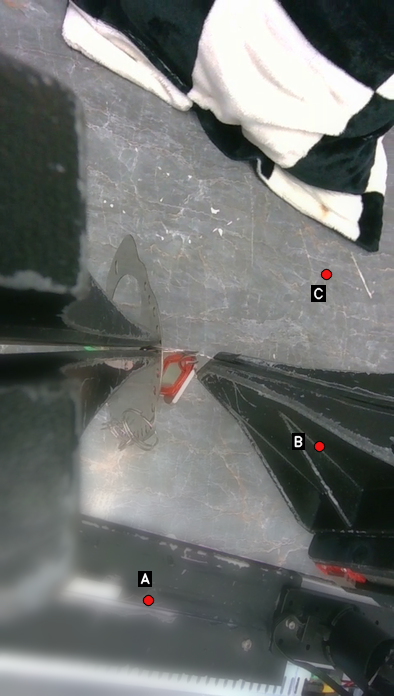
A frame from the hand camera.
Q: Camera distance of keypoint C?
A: roughly 46 centimetres
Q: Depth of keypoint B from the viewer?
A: roughly 13 centimetres
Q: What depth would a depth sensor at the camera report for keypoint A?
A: roughly 34 centimetres
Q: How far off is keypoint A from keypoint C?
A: roughly 43 centimetres
